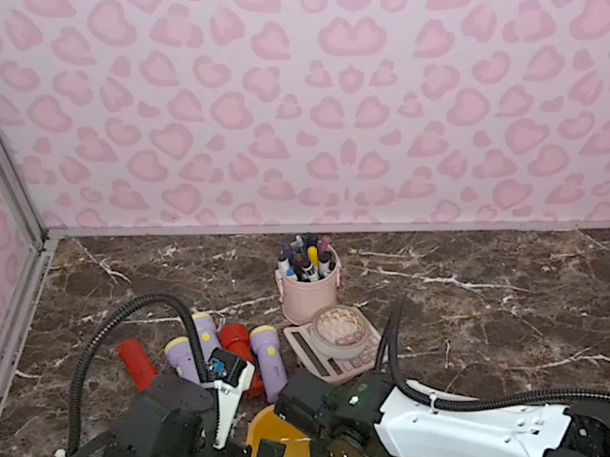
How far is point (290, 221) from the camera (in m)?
1.259
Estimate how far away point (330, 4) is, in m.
0.951
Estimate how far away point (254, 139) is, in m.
1.118
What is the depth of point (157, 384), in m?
0.566
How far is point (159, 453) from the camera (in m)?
0.542
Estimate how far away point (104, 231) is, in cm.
126.4
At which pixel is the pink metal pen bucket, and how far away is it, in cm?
(305, 304), 107.4 cm
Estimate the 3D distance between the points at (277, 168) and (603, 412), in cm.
77.3
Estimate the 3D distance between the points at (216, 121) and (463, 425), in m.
0.713
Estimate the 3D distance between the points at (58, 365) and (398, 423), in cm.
65.6
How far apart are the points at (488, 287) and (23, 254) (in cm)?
86.9
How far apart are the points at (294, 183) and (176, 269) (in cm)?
26.5
